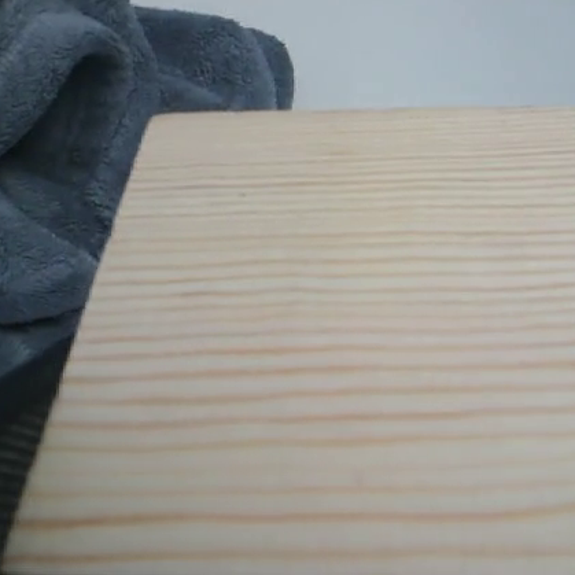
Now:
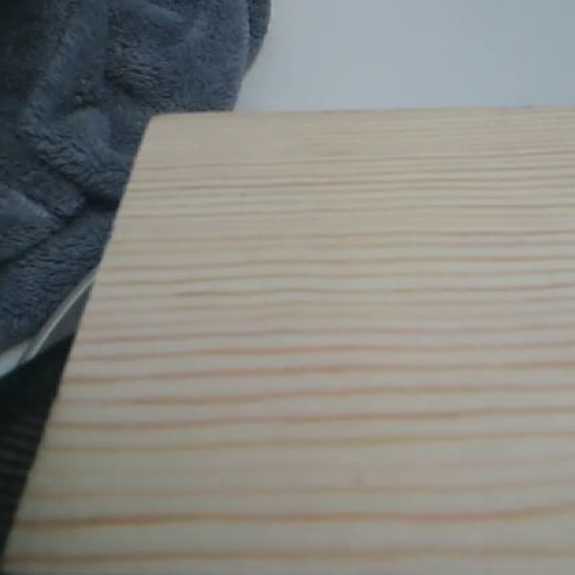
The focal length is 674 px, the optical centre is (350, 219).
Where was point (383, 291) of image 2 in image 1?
moved
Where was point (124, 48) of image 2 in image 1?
hidden
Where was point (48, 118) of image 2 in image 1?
[111, 190]
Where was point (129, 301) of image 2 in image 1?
moved
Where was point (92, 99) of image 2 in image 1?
hidden
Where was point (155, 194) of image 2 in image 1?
moved
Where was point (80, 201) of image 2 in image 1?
hidden
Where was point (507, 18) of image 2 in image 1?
[498, 98]
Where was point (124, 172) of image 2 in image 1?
hidden
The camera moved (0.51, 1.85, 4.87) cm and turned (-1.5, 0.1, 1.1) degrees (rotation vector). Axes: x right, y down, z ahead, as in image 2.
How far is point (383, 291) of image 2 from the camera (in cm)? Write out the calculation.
Same point in image 1: it moved, so can't triangulate
Depth by eye ~ 8.4 cm
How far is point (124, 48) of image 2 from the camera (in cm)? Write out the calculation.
Same point in image 1: hidden, so can't triangulate
Depth by eye ~ 28.8 cm
